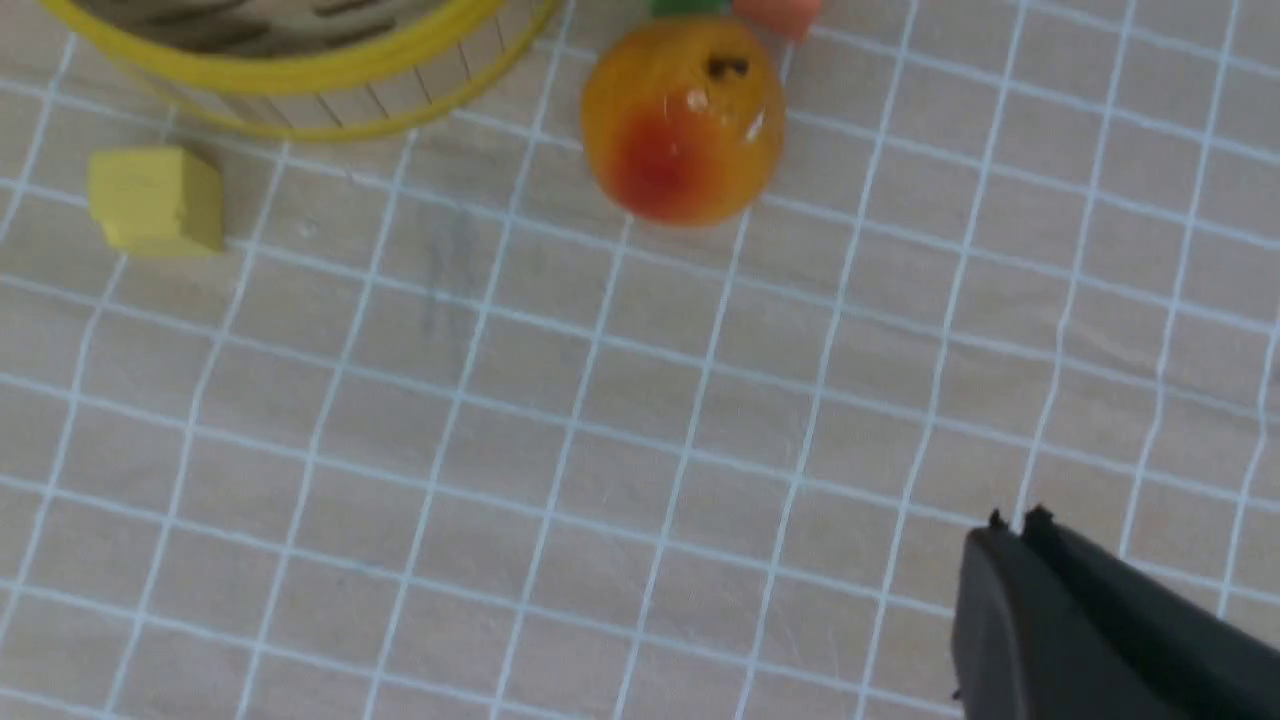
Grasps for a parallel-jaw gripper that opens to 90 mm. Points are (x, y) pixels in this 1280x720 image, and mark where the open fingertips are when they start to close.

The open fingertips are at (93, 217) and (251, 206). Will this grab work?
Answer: Yes

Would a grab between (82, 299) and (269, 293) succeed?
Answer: No

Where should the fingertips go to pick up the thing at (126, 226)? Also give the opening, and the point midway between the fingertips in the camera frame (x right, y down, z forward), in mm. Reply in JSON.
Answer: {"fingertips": [[79, 203], [268, 224]], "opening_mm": 78, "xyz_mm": [-201, -67, 378]}

